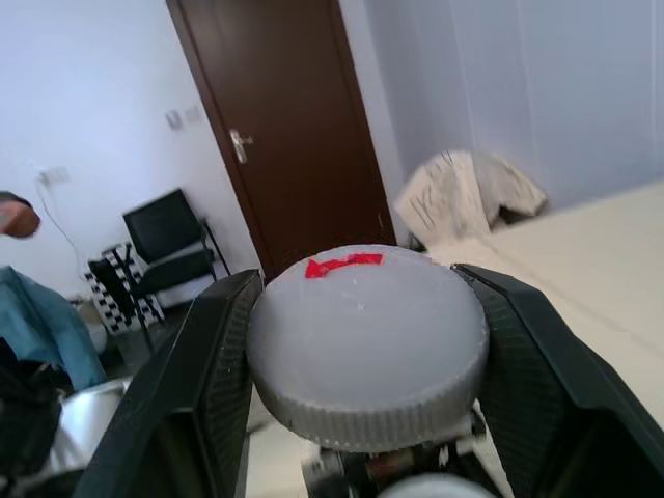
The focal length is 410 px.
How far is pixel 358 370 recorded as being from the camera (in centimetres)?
7.3

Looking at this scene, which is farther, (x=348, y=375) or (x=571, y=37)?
(x=571, y=37)

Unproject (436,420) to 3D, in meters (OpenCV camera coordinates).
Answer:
(0.019, 0.030, 0.071)

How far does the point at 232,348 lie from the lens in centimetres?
7.5

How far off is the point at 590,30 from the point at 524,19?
0.214 m

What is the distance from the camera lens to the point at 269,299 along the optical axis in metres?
0.090

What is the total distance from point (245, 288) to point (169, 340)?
0.069 feet

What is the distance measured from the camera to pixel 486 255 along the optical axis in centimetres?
65.8

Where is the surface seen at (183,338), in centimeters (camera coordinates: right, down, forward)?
(-2.4, 1.6, 6.9)

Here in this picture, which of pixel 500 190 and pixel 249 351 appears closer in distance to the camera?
pixel 249 351

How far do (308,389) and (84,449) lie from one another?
0.873 feet

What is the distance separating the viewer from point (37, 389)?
26.1 cm

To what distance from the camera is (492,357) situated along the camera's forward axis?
0.081 meters

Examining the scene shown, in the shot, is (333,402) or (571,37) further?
(571,37)

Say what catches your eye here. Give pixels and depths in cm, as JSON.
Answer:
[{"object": "grey lid", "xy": [368, 333], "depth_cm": 7.8}]

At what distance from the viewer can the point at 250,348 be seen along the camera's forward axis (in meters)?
0.082

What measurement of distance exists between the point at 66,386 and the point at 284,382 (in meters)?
0.300

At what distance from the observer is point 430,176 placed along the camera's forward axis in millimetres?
1479
